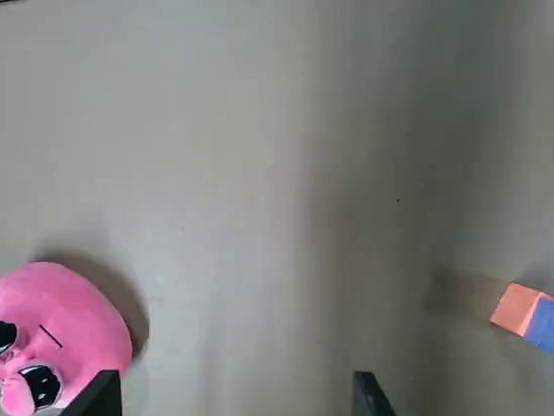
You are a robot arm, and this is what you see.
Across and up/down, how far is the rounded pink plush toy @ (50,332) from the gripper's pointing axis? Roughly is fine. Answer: 0.23 m to the left, 0.08 m down
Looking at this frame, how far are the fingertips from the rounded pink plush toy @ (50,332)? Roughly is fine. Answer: about 0.36 m
